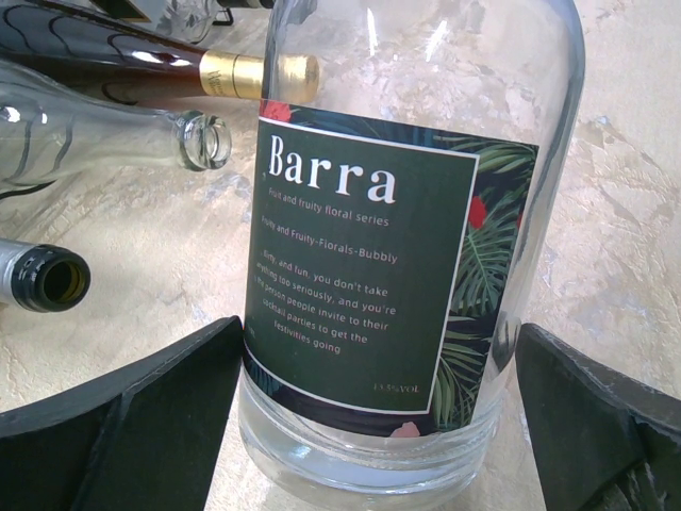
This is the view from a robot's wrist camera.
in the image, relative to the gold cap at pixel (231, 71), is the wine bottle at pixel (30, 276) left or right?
left
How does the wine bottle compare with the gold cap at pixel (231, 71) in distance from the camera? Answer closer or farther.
closer
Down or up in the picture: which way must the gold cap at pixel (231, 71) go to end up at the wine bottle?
down
